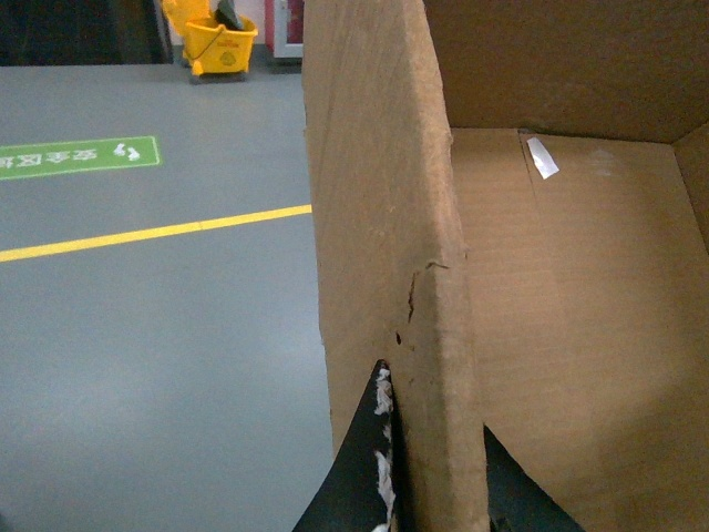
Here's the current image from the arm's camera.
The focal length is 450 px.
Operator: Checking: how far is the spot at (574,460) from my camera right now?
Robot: About 0.258 m.
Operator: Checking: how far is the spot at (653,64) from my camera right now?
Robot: About 0.267 m.
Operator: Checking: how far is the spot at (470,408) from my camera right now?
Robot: About 0.065 m.
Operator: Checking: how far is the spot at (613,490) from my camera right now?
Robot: About 0.259 m.
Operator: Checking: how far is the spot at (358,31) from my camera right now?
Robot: About 0.106 m.
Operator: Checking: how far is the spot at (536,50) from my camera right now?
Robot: About 0.245 m.
